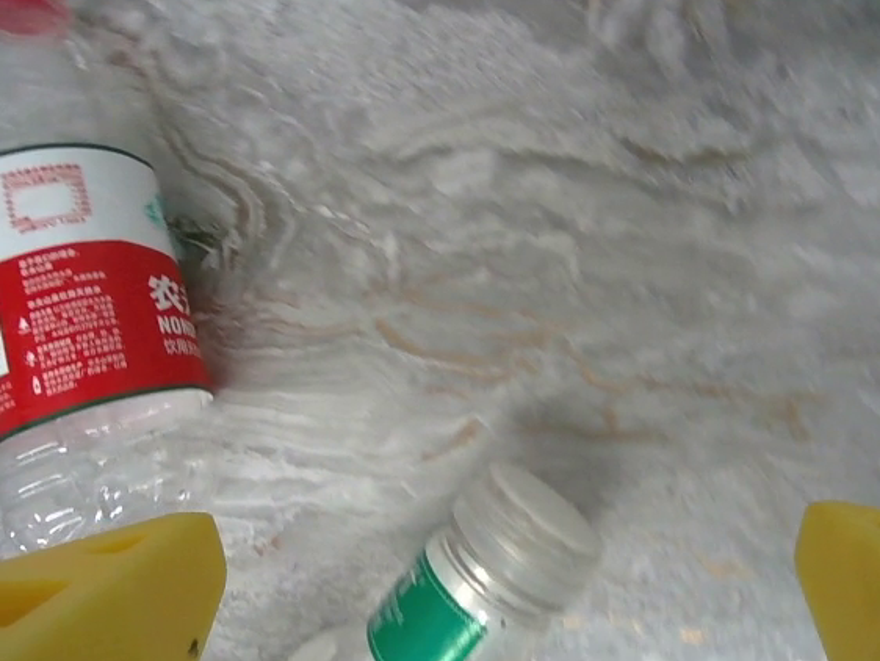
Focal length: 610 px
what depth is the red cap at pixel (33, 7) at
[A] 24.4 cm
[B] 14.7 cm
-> [A]
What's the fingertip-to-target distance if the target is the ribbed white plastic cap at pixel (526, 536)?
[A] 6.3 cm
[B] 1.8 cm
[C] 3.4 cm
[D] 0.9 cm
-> [A]
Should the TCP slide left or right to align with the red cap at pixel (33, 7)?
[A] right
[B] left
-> [B]
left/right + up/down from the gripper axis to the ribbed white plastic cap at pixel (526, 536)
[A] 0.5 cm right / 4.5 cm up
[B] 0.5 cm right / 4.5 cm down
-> [B]
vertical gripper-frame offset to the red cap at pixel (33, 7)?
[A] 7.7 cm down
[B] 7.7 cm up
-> [B]
